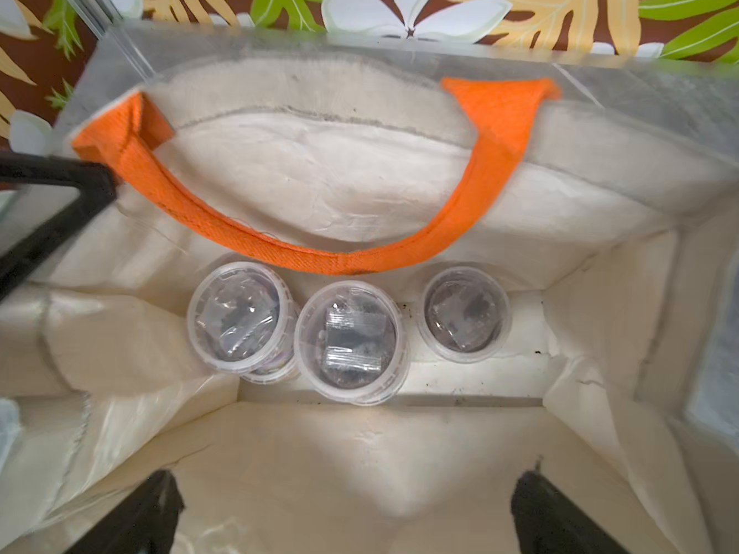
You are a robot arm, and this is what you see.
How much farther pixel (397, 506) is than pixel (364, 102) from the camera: 97 mm.
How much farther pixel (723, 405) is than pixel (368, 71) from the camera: 167 mm.
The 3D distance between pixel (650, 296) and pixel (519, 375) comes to 210 mm.
